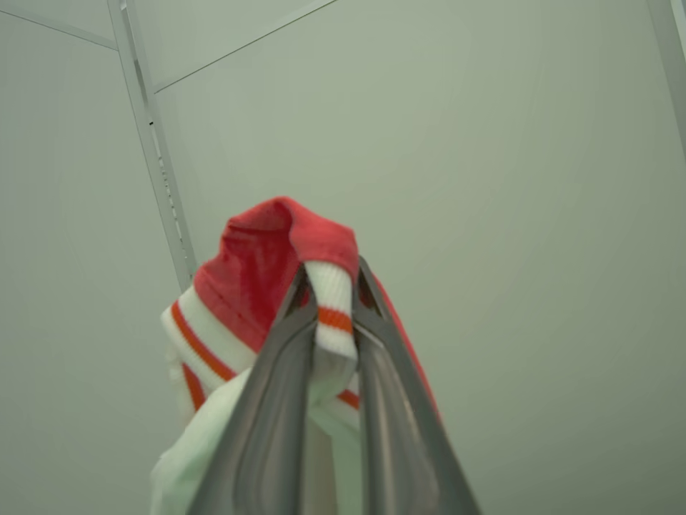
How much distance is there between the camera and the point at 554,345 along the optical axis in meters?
0.612

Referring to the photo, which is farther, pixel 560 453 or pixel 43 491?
pixel 560 453

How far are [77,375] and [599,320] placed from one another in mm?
808

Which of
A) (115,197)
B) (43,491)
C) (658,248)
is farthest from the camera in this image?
(115,197)

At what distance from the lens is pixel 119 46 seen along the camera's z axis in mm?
706

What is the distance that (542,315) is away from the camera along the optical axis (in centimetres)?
61.4

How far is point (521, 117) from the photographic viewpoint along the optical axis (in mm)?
584

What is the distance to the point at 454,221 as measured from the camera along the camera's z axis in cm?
64.0

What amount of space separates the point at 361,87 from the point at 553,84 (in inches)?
12.69

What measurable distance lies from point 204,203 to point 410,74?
534 mm

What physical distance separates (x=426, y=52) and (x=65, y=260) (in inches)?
27.49

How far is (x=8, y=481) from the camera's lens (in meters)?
0.381

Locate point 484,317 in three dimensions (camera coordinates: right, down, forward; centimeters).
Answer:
(25.4, 10.8, 64.5)

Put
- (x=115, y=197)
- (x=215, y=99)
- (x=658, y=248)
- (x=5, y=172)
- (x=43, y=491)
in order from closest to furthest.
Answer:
(x=43, y=491) < (x=5, y=172) < (x=658, y=248) < (x=115, y=197) < (x=215, y=99)

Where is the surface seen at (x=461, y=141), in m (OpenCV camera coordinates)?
(0.208, -0.204, 0.618)

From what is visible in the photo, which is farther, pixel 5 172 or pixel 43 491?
pixel 5 172

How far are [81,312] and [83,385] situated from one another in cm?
10.8

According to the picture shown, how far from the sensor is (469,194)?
62.6 cm

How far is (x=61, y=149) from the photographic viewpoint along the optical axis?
55.9 centimetres

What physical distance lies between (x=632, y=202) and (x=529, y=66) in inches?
10.53

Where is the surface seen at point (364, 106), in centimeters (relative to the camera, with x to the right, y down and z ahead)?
(4.2, -29.0, 66.5)

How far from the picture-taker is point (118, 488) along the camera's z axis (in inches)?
19.41

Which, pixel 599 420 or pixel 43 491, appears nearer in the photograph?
pixel 43 491
